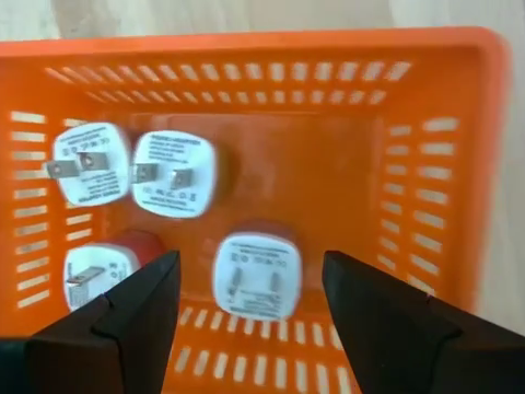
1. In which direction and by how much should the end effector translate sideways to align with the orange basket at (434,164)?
0.053 m right
